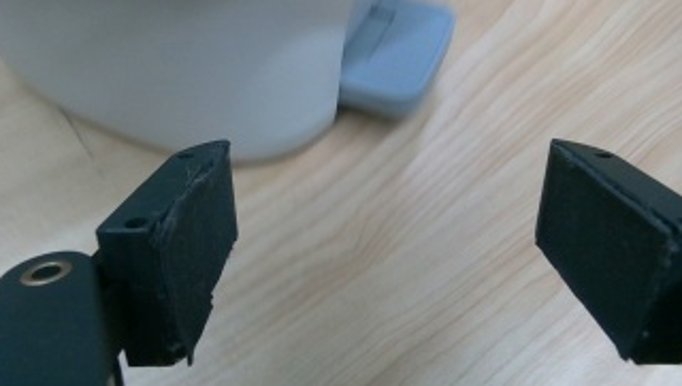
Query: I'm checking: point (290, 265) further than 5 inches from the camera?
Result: yep
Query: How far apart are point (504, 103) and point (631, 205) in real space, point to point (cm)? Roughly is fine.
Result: About 17 centimeters apart.
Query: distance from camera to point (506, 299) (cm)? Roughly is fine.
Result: Looks like 17 centimeters.
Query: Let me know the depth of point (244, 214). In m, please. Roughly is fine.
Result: It's roughly 0.19 meters from the lens.
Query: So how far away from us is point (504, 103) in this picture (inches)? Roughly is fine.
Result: 9 inches.
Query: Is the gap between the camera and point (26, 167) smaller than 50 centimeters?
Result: yep
